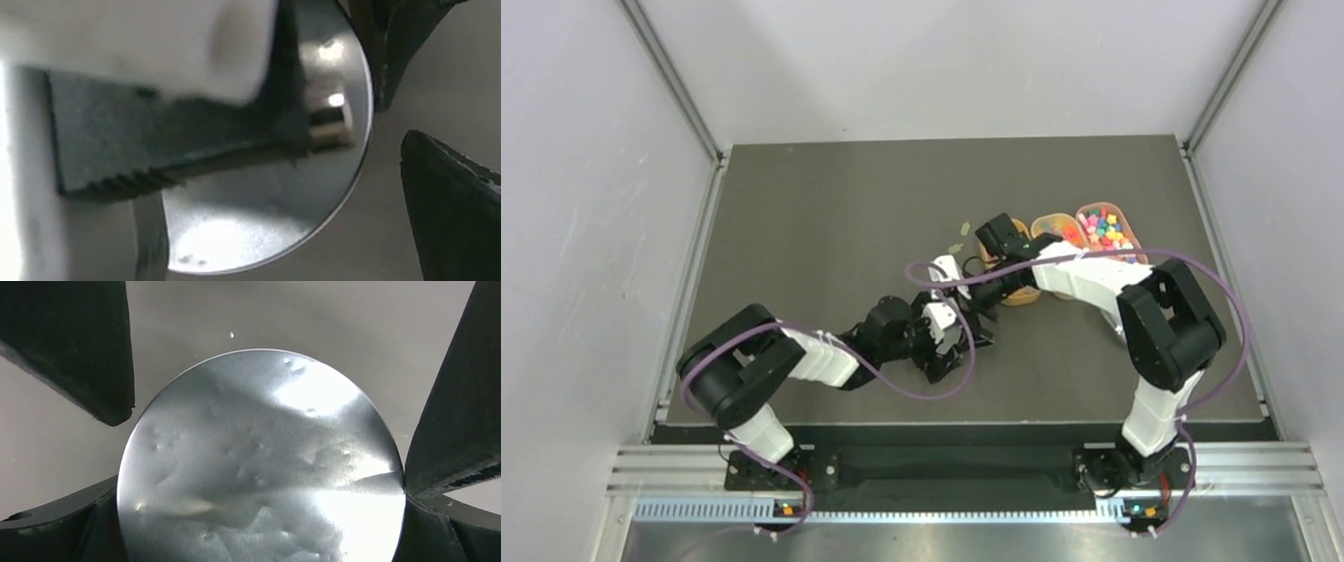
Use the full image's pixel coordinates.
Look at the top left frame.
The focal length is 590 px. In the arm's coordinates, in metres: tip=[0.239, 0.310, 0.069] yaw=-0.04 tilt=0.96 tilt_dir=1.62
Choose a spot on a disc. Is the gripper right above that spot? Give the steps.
Disc: pixel (271, 215)
Going straight down, the gripper lands at: (247, 141)
Gap right in the image ≈ 0.013 m
Gap up in the image ≈ -0.016 m
Image right, in the arm's axes = (cos(yaw), sin(yaw)) = (cos(-0.04), sin(-0.04)) = (0.999, -0.040)
Image up, in the arm's axes = (-sin(yaw), cos(yaw)) = (0.040, 0.999)
Move = gap right × image right + gap up × image up = 0.013 × (0.999, -0.040) + (-0.016) × (0.040, 0.999) = (0.012, -0.017) m
Goal = tip + move = (0.239, 0.310) + (0.012, -0.017) = (0.251, 0.293) m
Length of the move = √(0.012² + (-0.017)²) = 0.021 m
Lined up (within 0.02 m)? 0.021 ≥ 0.02, so no
